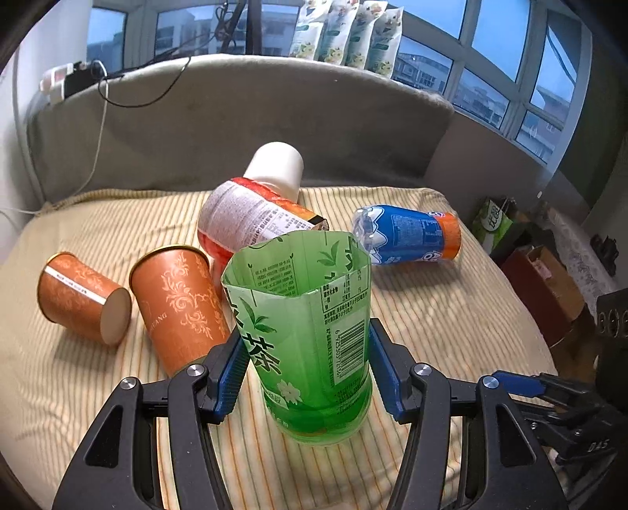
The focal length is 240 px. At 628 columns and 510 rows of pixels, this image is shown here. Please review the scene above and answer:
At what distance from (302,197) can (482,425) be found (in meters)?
0.33

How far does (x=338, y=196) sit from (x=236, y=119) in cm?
19.7

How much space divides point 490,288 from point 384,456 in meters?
0.26

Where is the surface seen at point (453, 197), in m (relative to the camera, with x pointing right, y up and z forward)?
(0.376, 0.168, 0.535)

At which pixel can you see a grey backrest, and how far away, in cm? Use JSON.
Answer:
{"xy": [236, 114], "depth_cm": 29.9}

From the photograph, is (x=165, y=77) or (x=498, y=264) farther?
(x=498, y=264)

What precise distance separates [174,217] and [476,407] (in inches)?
13.12

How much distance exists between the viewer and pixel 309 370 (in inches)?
3.34

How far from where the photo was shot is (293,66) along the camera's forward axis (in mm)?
269

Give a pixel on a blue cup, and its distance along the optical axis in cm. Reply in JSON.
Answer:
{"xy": [408, 235], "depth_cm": 23.0}

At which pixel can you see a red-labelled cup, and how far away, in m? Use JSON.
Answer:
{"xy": [251, 224], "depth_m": 0.176}

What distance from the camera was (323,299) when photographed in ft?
0.24

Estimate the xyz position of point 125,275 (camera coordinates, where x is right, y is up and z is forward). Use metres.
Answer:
(-0.196, -0.015, 0.203)

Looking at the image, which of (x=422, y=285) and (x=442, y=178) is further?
(x=442, y=178)

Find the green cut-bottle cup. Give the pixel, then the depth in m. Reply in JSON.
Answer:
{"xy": [302, 330], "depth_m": 0.077}

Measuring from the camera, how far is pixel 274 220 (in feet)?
0.58

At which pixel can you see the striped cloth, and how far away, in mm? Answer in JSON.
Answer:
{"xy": [432, 326], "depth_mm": 218}

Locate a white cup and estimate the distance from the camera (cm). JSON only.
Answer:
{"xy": [277, 165], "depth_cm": 26.1}

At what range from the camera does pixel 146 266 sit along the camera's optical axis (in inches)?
5.62

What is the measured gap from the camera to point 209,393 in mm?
69

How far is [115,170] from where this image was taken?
0.931 feet

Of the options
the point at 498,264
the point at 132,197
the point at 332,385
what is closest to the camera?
the point at 332,385

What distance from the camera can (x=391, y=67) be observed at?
404mm
